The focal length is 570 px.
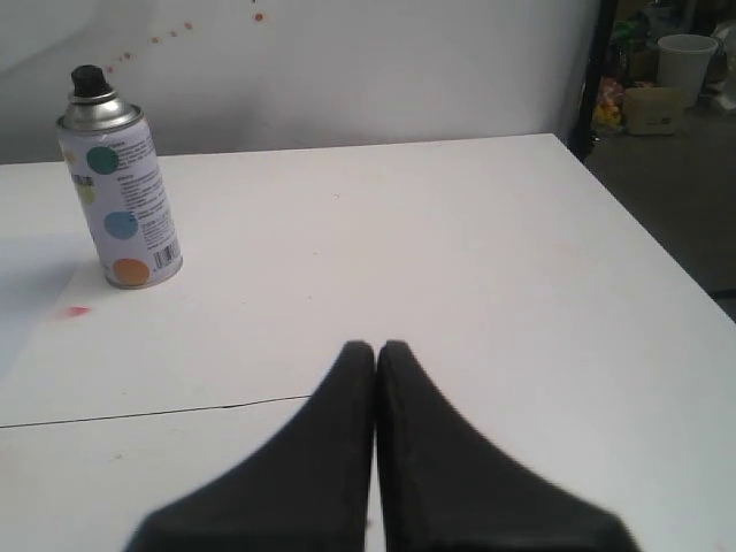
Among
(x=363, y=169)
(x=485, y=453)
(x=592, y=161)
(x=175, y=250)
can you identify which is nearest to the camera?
(x=485, y=453)

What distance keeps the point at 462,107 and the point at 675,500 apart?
1.840 feet

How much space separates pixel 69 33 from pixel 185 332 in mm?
453

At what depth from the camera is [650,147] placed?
2679mm

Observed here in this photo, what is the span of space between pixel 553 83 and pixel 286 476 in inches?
30.30

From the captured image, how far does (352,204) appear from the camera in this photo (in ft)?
1.905

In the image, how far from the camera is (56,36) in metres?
0.664

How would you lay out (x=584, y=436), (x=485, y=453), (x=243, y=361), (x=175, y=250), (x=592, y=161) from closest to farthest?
(x=485, y=453) < (x=584, y=436) < (x=243, y=361) < (x=175, y=250) < (x=592, y=161)

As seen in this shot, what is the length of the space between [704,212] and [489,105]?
70.00 inches

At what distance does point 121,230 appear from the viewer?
1.400 ft

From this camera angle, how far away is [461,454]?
7.4 cm

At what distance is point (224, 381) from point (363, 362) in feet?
0.935

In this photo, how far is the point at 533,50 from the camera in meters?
0.722

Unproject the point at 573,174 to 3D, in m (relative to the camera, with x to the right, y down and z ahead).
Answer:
(0.228, -0.087, 0.630)

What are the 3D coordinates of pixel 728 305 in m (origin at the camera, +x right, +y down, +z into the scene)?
(1.064, 0.154, 1.684)

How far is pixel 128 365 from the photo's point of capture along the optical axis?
1.266 feet

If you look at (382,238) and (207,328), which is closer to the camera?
(207,328)

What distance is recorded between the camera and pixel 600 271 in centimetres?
46.9

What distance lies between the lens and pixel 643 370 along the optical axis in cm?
37.3

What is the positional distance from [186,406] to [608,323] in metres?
0.297

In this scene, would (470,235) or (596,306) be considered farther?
(470,235)

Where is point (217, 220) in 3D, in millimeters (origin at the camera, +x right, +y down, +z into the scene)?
(-146, -32, 558)

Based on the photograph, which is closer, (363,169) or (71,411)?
(71,411)
